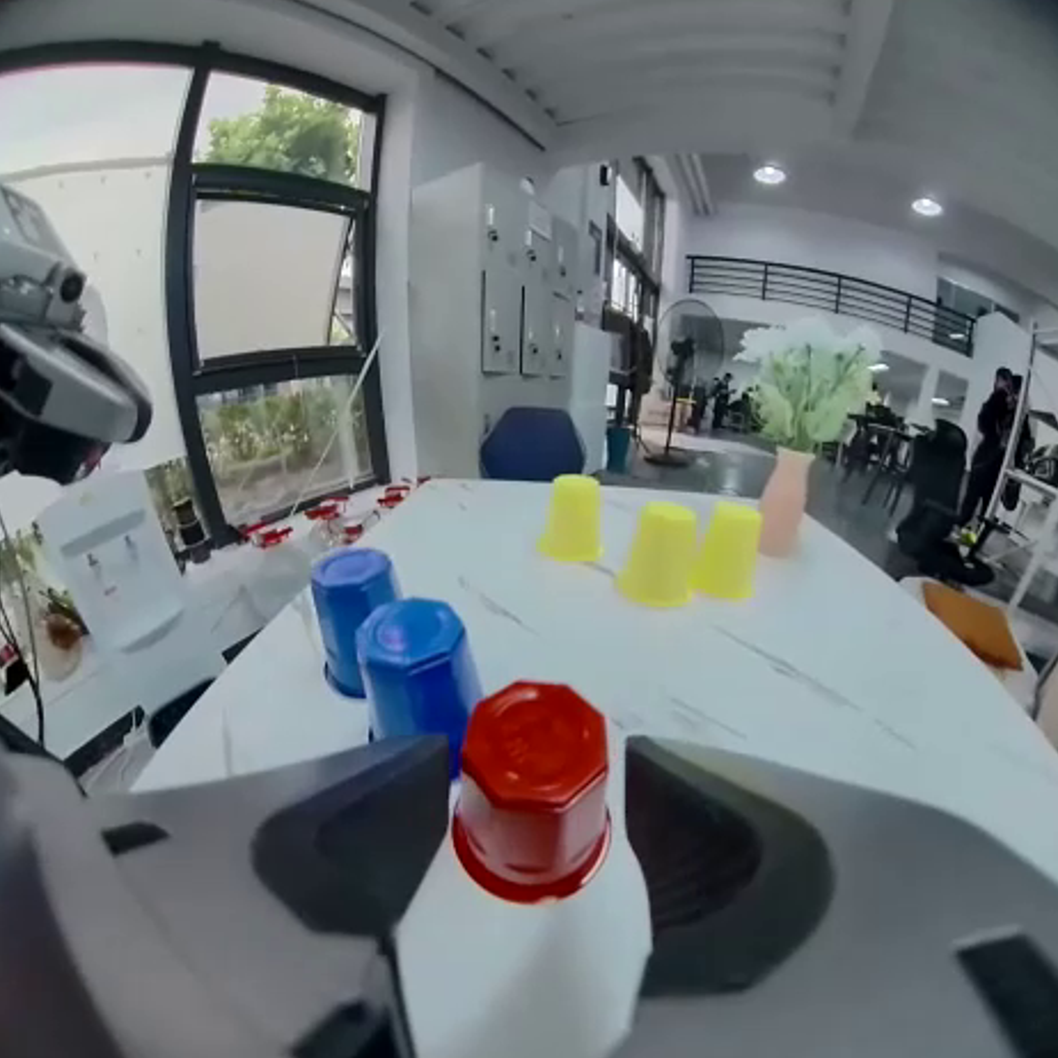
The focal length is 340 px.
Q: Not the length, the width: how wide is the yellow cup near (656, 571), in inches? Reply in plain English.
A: Width-wise, the yellow cup near (656, 571) comes in at 2.0 inches.
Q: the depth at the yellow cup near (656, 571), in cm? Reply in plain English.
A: In camera coordinates, the yellow cup near (656, 571) has a depth of 29.0 centimetres.
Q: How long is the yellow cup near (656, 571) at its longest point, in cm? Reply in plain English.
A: The estimate for the length of the yellow cup near (656, 571) is 8.8 centimetres.
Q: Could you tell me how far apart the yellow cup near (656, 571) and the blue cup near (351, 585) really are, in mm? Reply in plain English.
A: Taking depth into account, the yellow cup near (656, 571) and the blue cup near (351, 585) are 236 millimetres apart.
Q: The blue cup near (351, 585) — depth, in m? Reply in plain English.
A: Looking through the camera, the blue cup near (351, 585) is about 0.177 metres away.
